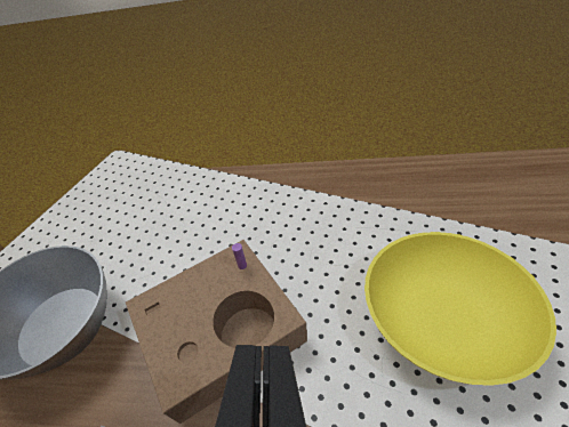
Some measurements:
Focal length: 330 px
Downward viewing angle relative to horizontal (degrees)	46
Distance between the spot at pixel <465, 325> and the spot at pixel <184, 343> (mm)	209
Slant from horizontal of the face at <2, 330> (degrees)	58
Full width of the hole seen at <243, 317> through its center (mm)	46
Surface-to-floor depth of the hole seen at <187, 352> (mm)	5
